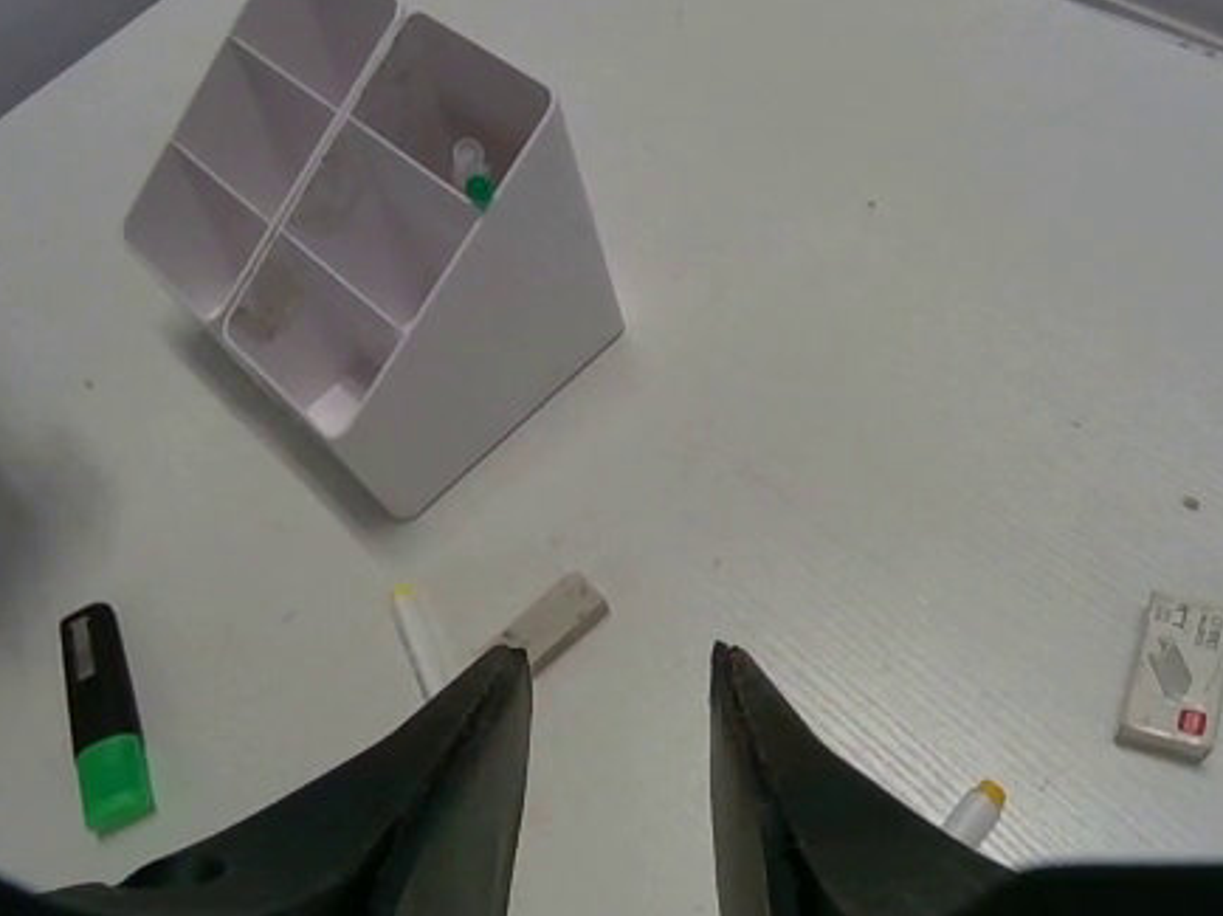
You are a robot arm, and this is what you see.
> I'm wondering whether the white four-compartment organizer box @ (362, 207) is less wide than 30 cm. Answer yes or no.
Yes.
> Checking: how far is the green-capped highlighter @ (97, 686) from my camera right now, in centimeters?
46.7 cm.
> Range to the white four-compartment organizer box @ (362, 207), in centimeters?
48.3 cm.
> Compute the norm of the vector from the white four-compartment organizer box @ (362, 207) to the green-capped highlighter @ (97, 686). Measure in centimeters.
23.6 cm.
